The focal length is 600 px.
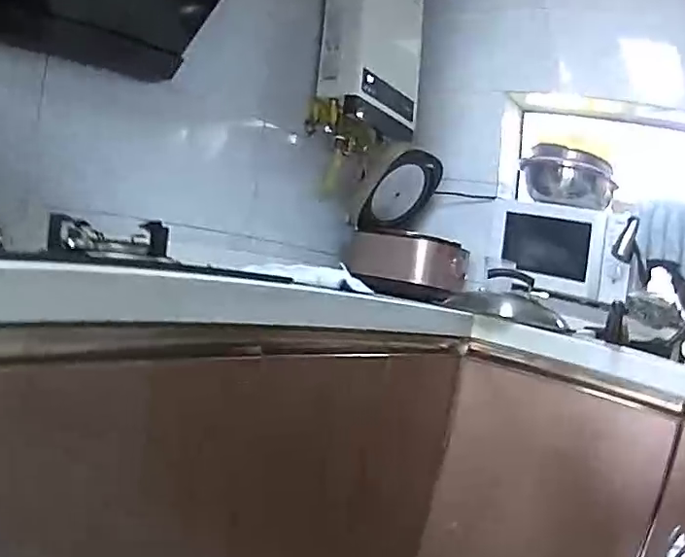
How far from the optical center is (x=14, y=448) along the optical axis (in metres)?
0.408

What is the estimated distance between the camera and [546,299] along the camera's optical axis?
1594 millimetres

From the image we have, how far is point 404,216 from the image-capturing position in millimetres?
1779

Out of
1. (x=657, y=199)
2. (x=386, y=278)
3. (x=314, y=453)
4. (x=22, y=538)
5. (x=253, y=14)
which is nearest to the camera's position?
(x=22, y=538)

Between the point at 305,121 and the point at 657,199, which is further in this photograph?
the point at 305,121

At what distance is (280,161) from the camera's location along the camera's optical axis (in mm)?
1511

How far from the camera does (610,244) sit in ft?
4.874

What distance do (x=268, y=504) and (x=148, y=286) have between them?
13.80 inches

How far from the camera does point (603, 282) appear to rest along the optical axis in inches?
58.51

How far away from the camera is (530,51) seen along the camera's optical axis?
5.605 ft

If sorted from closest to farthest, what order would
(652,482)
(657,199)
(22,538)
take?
(22,538) → (652,482) → (657,199)

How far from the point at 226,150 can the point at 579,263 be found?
944 mm

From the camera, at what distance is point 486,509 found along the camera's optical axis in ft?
3.570

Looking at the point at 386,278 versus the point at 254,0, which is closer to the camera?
the point at 254,0

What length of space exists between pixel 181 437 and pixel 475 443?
71.6 cm

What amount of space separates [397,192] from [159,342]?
1258 millimetres

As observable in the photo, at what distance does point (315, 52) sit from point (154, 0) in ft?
2.177

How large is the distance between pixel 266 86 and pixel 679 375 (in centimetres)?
111.5

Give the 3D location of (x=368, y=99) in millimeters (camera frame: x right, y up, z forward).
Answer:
(86, 481, 1557)

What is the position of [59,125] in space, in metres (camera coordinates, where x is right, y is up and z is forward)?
(-0.496, 0.307, 0.997)

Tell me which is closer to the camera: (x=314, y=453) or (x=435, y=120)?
(x=314, y=453)

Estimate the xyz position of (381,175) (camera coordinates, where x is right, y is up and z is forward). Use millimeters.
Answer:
(112, 284, 1624)

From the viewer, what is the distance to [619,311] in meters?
0.995
